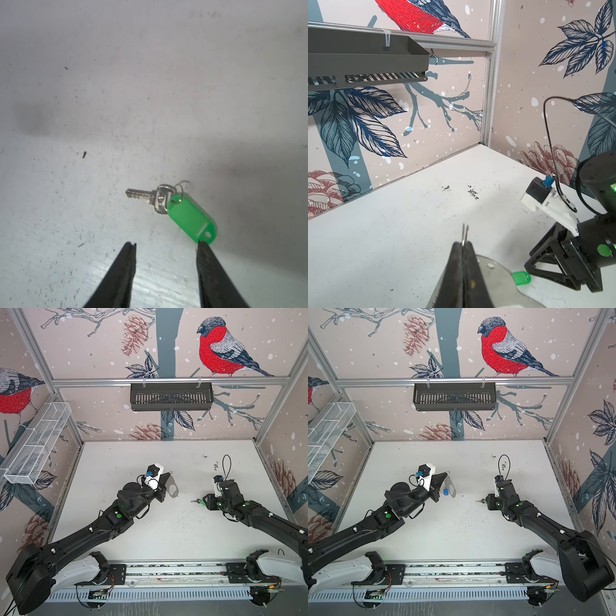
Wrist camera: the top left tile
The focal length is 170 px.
Would you say the green-tagged key @ x=187, y=212 sits under 0.1 m away from the camera? True or false?
Answer:
False
Depth comparison between pixel x=8, y=20 and pixel x=179, y=136: which is farther?
Answer:
Pixel x=8, y=20
Distance, pixel x=109, y=246 to the green-tagged key @ x=187, y=212?
Answer:
0.087 m
What is the depth value of pixel x=191, y=126?
Answer:
0.172 m
Pixel x=109, y=246: less than 0.084 m from camera? True or false?
Answer:
False
What depth does the camera see pixel x=54, y=173 at?
Answer:
0.224 m
Camera distance of pixel x=151, y=37?
Answer:
0.211 m
